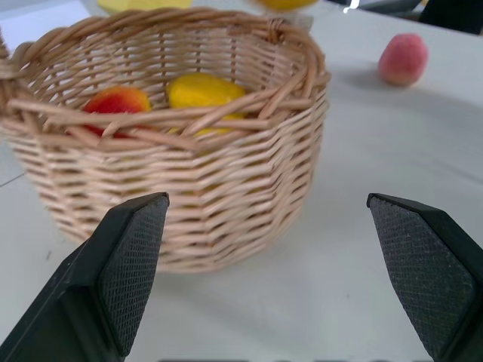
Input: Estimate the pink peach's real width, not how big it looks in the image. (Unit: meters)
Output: about 0.058 m
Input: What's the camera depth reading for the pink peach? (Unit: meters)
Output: about 0.376 m
